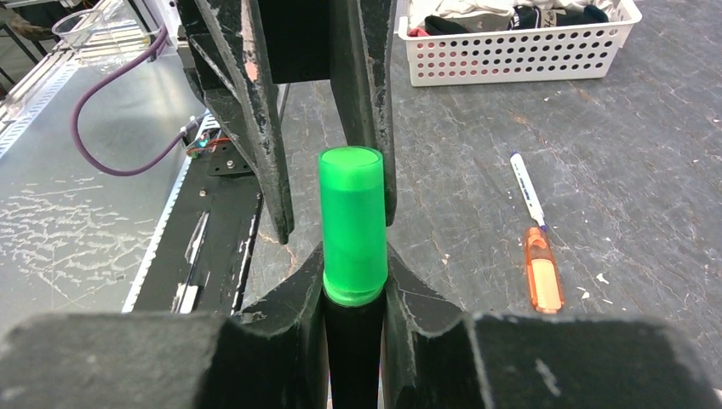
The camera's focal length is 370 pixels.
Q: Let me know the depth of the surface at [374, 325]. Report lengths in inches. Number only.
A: 3.9
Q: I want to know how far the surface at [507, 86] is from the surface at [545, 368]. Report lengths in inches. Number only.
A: 22.2
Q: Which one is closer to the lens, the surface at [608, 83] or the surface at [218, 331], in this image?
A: surface at [218, 331]
